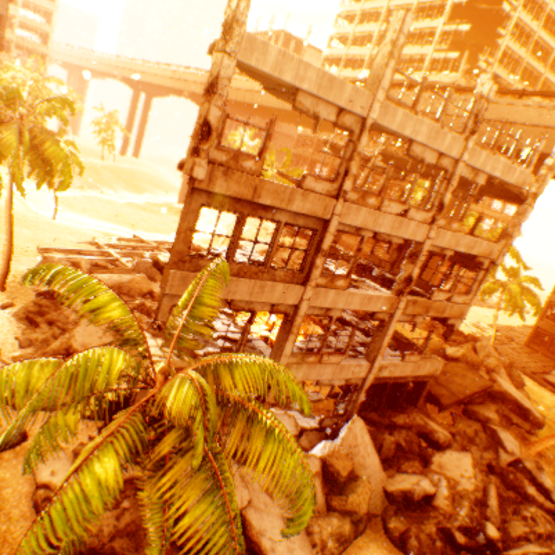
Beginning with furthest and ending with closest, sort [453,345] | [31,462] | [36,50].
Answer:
[36,50] → [453,345] → [31,462]

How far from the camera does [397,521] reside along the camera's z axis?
15.9 meters

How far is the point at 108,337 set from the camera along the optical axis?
18.6 meters

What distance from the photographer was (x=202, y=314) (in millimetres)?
7997

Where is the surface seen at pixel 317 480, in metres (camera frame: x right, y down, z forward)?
(1.31, 6.91, 15.32)

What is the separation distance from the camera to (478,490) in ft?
56.6

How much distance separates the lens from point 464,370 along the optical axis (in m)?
25.6

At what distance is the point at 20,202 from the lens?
4563 centimetres

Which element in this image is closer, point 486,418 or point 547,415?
point 486,418

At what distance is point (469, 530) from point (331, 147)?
22351 mm

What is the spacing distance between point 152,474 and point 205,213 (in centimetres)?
6850

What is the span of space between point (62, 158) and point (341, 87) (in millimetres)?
15806

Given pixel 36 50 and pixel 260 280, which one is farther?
pixel 36 50

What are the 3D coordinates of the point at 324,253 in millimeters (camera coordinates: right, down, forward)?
(1491, -791, 14600)

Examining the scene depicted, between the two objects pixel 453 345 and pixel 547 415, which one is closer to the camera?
pixel 547 415

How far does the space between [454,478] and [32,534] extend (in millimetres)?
16459

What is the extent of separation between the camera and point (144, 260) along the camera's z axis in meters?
27.7

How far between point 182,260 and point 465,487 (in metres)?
13.9

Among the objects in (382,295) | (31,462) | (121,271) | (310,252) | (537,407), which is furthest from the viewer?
(537,407)

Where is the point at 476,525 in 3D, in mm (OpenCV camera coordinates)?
(6880, 8609, 16021)

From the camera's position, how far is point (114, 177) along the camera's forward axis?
239 ft

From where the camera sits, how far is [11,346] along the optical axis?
17569mm

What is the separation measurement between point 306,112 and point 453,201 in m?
30.7
